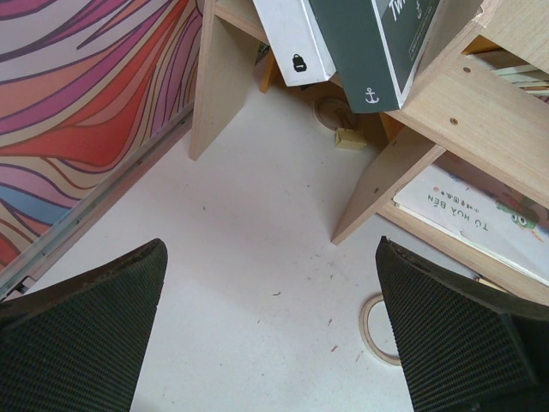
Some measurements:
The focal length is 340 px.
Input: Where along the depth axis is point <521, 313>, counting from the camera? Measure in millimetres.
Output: The depth is 67 millimetres.
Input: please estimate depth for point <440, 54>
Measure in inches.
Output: The camera is 9.7 inches from point <440, 54>.
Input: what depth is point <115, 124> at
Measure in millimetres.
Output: It's roughly 459 millimetres from the lens.
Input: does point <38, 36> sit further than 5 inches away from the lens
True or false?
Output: True
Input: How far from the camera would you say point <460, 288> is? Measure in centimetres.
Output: Its depth is about 8.8 centimetres.
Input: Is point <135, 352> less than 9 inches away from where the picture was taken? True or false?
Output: True
